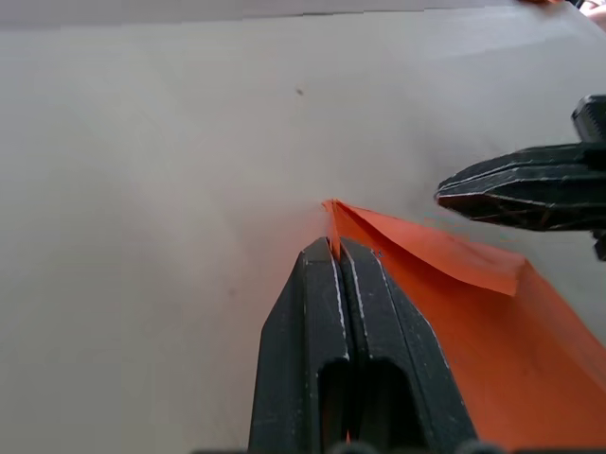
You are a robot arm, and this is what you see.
Operator: From this vantage point, how far off is the spot at [199, 296]? A rough figure will do.
Robot: 5 inches
Operator: Along the viewing direction, how far away is the spot at [374, 270]? A rough figure will do.
Robot: 3 inches
Operator: The spot at [332, 295] or the spot at [368, 221]: which one is farther away from the camera?
Robot: the spot at [368, 221]
Operator: How far does the camera sit from the spot at [300, 96]? A rough figure will do.
Robot: 8 inches
Operator: Work out how far the spot at [460, 189] is from the camera's viewpoint. A rough figure will do.
Robot: 6 inches
